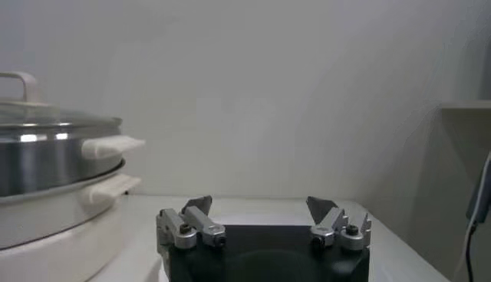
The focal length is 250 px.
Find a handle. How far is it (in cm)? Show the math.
Pixel: (104, 191)
Endpoints: (82, 200), (138, 178)
Apparent span = √((138 - 82)² + (200 - 178)²) = 60 px
Actual span ≈ 8.3 cm
Distance from the camera = focal length · actual span / apparent span = 250 · 8.3 / 60 = 34.6 cm
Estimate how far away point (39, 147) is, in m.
0.269
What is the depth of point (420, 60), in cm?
64.0
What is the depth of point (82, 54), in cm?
64.2
